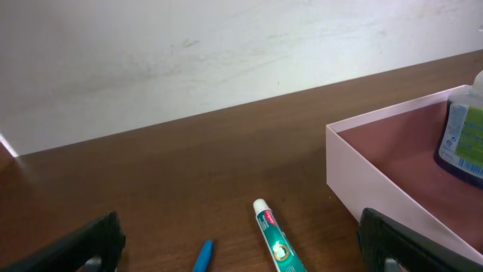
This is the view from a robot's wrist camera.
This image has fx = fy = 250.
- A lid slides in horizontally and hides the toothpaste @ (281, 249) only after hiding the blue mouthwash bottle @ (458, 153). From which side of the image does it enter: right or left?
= right
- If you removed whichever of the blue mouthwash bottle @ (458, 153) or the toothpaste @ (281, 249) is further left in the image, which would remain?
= the blue mouthwash bottle
